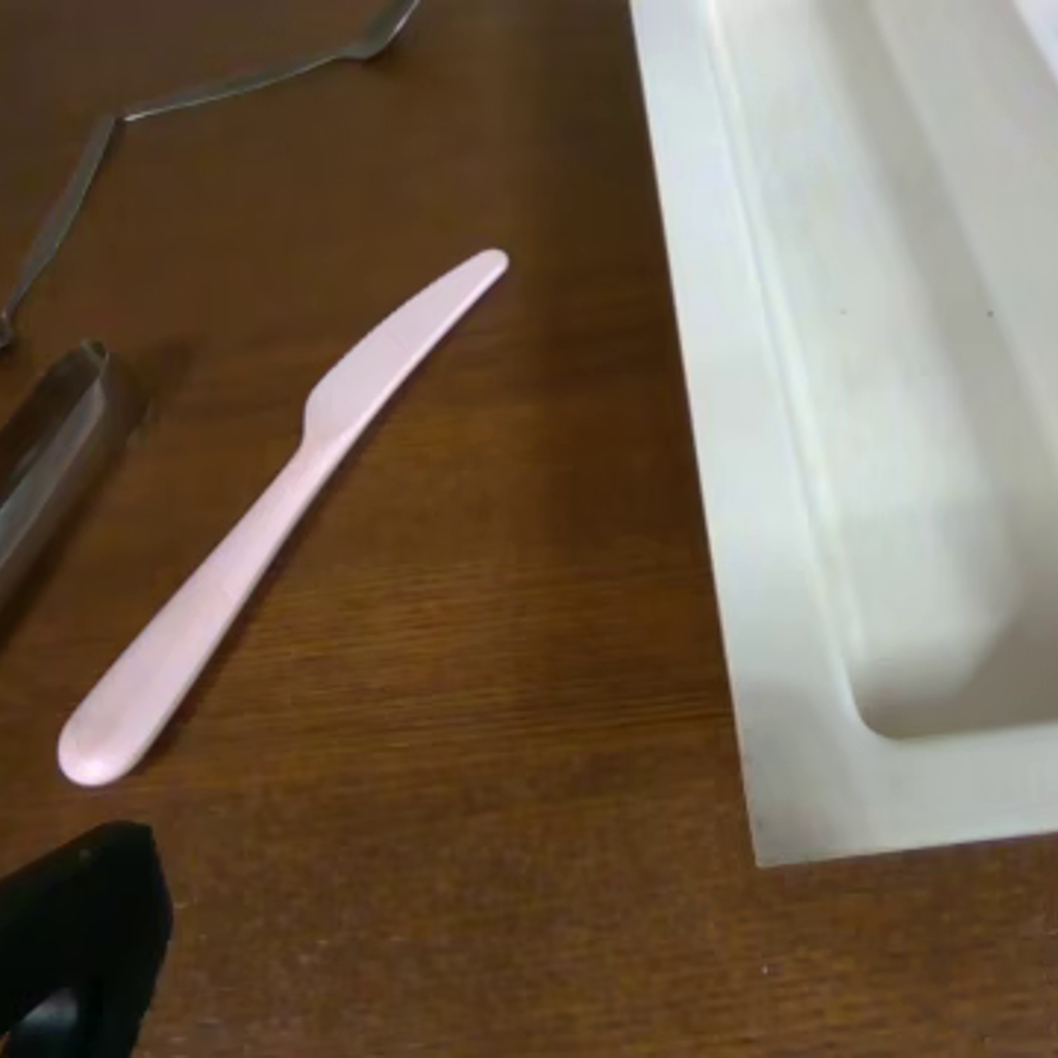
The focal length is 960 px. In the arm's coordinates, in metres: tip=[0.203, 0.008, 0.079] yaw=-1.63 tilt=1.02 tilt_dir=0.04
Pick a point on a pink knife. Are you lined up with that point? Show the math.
Pink knife: at (107, 736)
Going straight down, the gripper lands at: (698, 985)
Offset right in the picture ≈ -0.132 m
Offset up in the picture ≈ 0.051 m
Picture right, in the arm's axes = (cos(yaw), sin(yaw)) = (cos(-1.63), sin(-1.63)) = (-0.059, -0.998)
Picture up, in the arm's axes = (-sin(yaw), cos(yaw)) = (0.998, -0.059)
Move = offset right · picture right + offset up · picture up = -0.132 · (-0.059, -0.998) + 0.051 · (0.998, -0.059) = (0.059, 0.129) m
Target = tip + move = (0.203, 0.008) + (0.059, 0.129) = (0.262, 0.137) m
Length of the move = √(0.059² + 0.129²) = 0.142 m
Lined up (within 0.02 m)? 0.142 ≥ 0.02, so no
